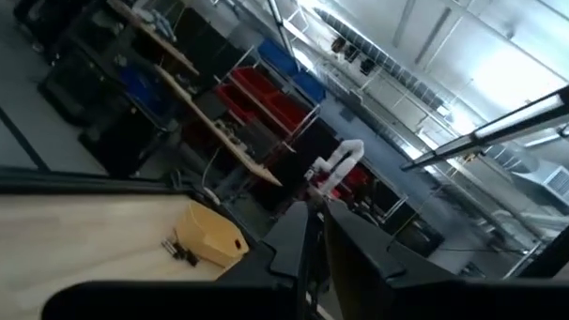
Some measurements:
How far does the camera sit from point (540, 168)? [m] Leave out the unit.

3.17

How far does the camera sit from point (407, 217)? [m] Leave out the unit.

4.30

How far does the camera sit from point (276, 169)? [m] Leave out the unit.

3.98

